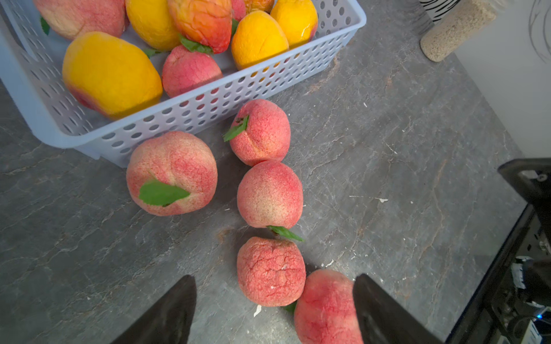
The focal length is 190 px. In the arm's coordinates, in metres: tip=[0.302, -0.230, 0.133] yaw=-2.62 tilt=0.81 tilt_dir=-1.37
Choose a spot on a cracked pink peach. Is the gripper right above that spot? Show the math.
Cracked pink peach: at (271, 270)
Going straight down, the gripper lands at: (244, 261)
Offset right in the image ≈ 0.023 m
Offset up in the image ≈ -0.008 m
Image right, in the arm's axes = (cos(yaw), sin(yaw)) = (cos(-2.62), sin(-2.62)) = (-0.867, -0.498)
Image up, in the arm's axes = (-sin(yaw), cos(yaw)) = (0.498, -0.867)
Move = offset right × image right + offset up × image up = 0.023 × (-0.867, -0.498) + (-0.008) × (0.498, -0.867) = (-0.024, -0.005) m
New position = tip + move = (0.302, -0.230) + (-0.024, -0.005) = (0.278, -0.235) m
Length of the move = √((-0.024)² + (-0.005)²) = 0.025 m
Lined up (within 0.02 m)? 0.025 ≥ 0.02, so no
